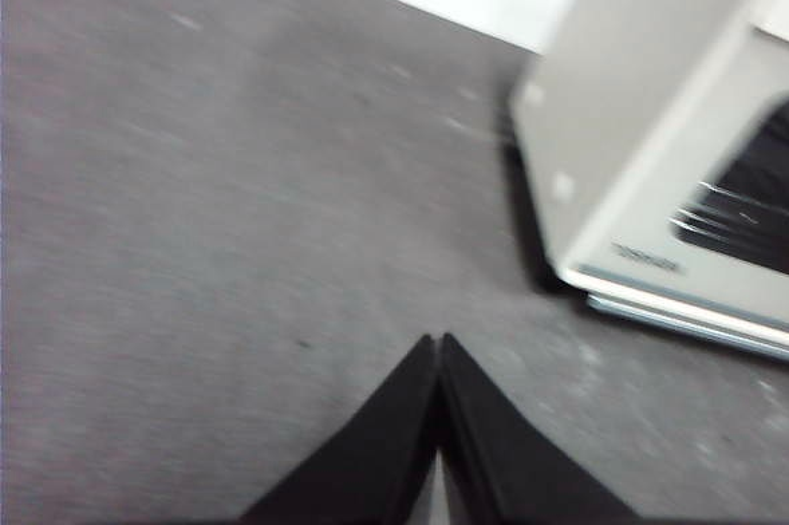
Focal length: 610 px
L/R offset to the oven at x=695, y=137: 0.12 m to the right
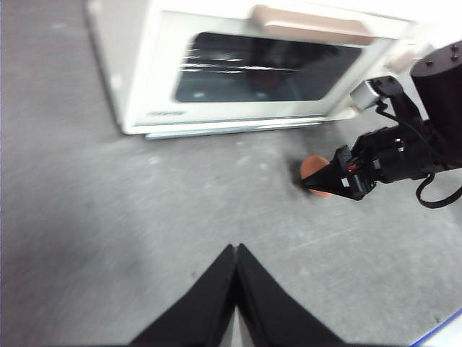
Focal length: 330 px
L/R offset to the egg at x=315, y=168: 0.11 m to the right
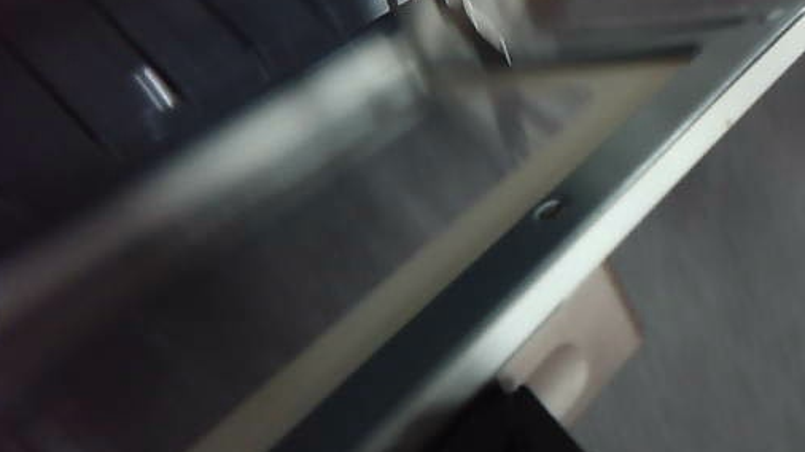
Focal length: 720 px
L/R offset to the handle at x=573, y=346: 0.01 m to the right
